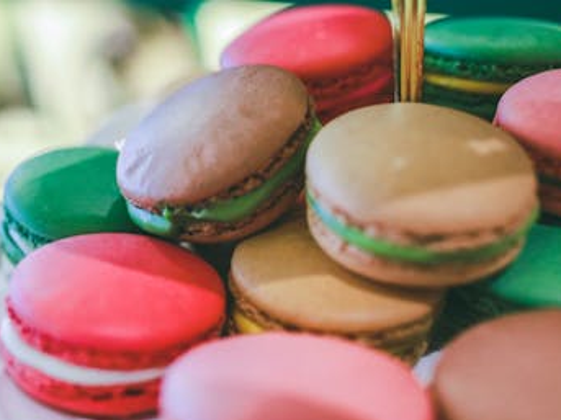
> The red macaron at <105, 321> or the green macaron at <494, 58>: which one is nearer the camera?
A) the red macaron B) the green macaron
A
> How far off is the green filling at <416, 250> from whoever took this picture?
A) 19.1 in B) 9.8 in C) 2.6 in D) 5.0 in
B
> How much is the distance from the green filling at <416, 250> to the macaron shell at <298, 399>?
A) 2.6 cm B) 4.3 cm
B
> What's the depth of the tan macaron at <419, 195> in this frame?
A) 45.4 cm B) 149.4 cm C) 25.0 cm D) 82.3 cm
C
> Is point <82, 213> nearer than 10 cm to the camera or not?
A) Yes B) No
B
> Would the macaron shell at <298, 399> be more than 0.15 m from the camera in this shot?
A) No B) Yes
B
